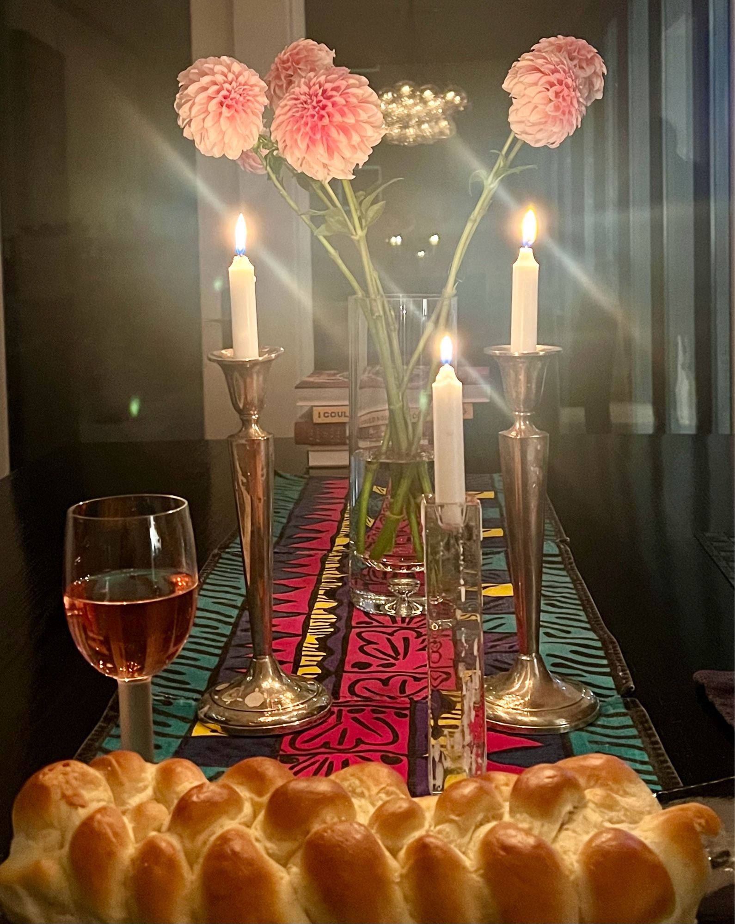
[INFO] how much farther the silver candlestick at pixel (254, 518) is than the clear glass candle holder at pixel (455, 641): 18 cm.
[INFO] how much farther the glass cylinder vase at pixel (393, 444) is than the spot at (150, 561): 34 cm.
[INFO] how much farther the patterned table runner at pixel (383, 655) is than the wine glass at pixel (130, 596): 28 cm.
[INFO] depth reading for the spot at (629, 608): 149 cm.
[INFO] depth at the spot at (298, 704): 127 cm.
